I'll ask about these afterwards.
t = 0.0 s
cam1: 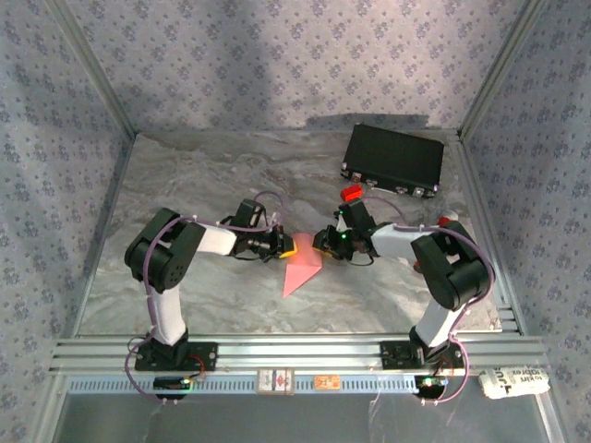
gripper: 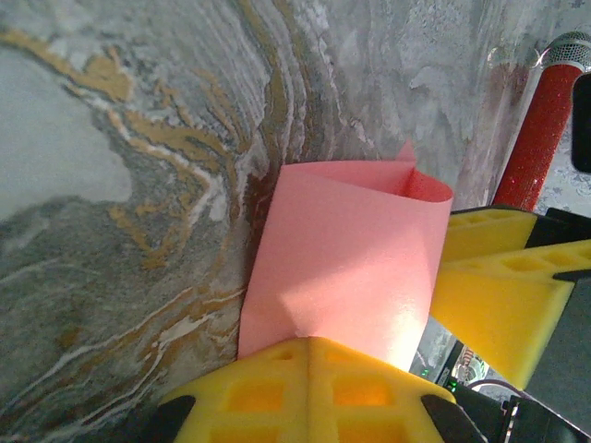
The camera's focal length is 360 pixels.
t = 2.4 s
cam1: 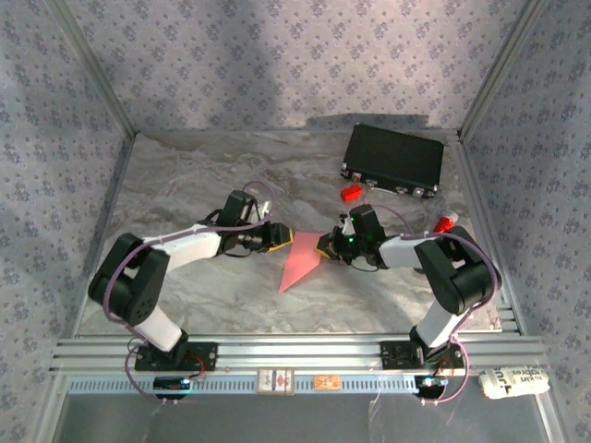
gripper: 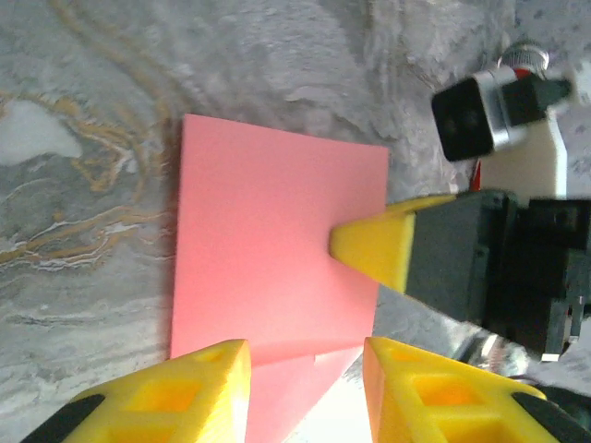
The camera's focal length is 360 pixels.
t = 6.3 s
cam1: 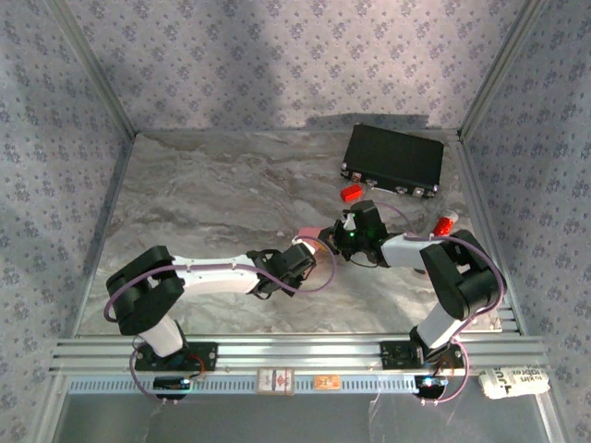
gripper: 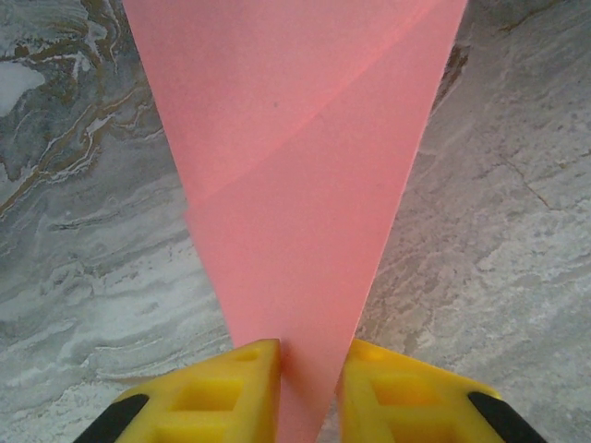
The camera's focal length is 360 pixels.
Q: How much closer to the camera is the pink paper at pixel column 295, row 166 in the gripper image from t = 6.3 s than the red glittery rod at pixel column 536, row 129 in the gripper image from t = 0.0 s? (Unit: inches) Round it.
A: 10
